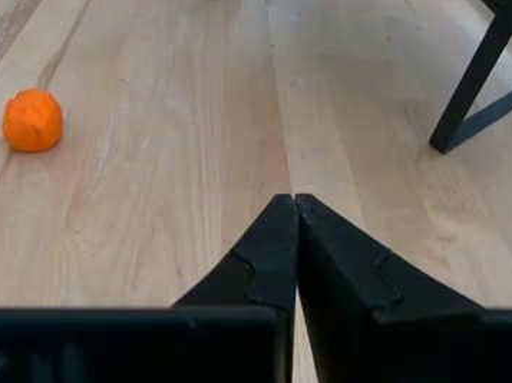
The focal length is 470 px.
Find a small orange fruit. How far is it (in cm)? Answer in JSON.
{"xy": [32, 122], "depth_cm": 29.8}
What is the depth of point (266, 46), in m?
0.457
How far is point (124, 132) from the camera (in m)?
0.338
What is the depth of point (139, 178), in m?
0.307
